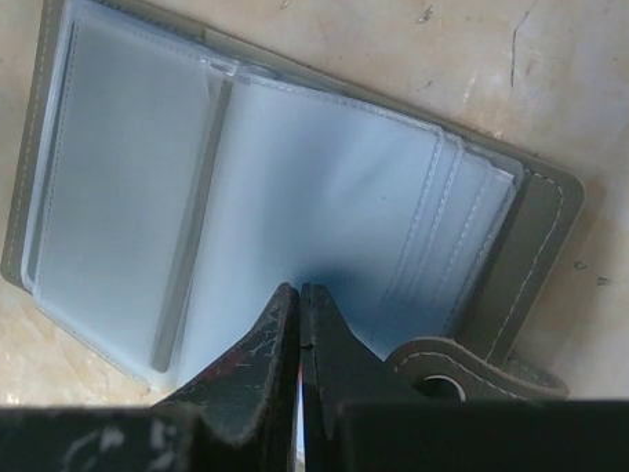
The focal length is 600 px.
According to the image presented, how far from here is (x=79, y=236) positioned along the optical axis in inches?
7.06

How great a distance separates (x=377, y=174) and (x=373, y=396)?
2.58 inches

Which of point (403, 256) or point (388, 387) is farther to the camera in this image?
point (403, 256)

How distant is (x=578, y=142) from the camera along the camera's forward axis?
122mm

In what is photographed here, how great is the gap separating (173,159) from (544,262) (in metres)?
0.10

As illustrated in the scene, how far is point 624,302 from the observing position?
0.12 meters

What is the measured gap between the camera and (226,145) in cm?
14.9

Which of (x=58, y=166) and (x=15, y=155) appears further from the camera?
(x=15, y=155)

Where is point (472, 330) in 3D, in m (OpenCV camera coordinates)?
(0.036, 0.021, 0.136)

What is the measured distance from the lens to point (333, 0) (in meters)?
0.14

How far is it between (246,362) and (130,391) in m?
0.12

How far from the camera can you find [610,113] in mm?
118

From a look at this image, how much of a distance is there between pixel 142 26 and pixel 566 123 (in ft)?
0.36

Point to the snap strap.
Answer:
(444, 381)

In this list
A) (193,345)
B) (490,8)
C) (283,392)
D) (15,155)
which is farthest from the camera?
(15,155)

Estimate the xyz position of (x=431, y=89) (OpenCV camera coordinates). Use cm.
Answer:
(2.6, -3.3, 13.4)

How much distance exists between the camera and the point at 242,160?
0.484ft

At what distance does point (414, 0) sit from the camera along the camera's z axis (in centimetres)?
13.2
